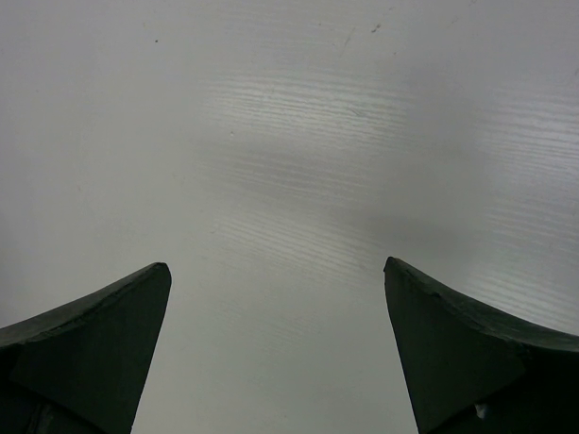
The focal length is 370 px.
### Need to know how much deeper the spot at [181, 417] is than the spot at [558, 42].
That's about 18.8 cm.

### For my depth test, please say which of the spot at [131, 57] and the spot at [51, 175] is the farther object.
The spot at [51, 175].

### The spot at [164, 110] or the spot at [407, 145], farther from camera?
The spot at [164, 110] is farther.

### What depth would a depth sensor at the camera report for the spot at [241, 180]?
28.6 cm, roughly.

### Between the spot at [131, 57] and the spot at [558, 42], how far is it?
My estimate is 29.2 cm.

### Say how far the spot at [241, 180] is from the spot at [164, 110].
My estimate is 8.8 cm.

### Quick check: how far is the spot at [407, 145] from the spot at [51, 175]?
That's roughly 34.7 cm.

